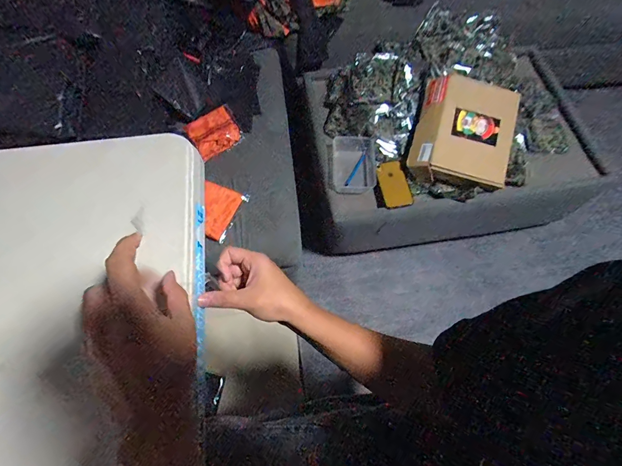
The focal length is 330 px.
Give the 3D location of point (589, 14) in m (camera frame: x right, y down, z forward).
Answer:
(0.741, -0.581, 0.882)

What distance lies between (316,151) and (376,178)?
189mm

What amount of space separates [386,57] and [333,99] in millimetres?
217

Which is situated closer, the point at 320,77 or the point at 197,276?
the point at 197,276

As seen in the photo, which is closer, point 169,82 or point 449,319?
point 169,82

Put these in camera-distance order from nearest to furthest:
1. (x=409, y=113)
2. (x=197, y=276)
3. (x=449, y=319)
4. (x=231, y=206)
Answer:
(x=197, y=276) → (x=231, y=206) → (x=409, y=113) → (x=449, y=319)

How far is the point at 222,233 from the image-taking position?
29.34 inches

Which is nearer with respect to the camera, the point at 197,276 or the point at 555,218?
the point at 197,276

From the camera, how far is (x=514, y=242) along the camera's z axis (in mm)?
1083

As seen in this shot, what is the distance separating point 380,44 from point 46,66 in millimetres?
899

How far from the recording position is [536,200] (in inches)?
37.40

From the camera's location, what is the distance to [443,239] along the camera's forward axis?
3.502 feet

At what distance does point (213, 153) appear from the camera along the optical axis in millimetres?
838

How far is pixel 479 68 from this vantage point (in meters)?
1.008

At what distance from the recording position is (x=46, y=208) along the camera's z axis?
1.414ft

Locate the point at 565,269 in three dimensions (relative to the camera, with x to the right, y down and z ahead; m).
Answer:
(0.864, 0.123, 1.125)

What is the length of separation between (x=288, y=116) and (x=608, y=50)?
1.229 m

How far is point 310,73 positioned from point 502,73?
1.950ft

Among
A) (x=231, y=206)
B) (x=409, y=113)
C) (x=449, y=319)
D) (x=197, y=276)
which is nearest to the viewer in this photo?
(x=197, y=276)

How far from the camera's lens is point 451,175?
0.862 metres

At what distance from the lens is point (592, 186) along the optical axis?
0.921 meters

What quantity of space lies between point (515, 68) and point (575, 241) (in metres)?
0.588

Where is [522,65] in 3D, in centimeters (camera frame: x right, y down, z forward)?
(65.5, -51.9, 102.5)
